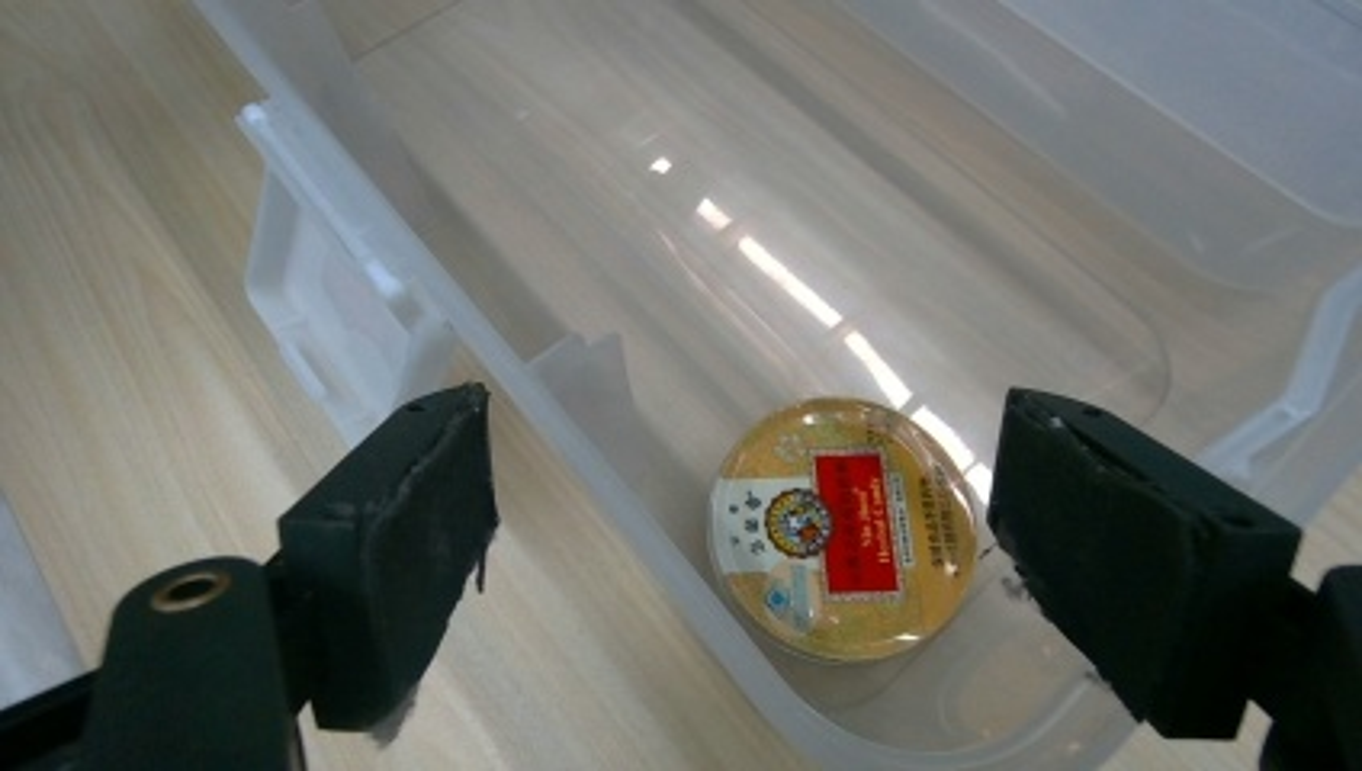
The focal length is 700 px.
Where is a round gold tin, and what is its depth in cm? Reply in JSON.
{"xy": [843, 525], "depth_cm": 17.9}
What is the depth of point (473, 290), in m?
0.241
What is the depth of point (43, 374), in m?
0.232
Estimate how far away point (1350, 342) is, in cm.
22.8
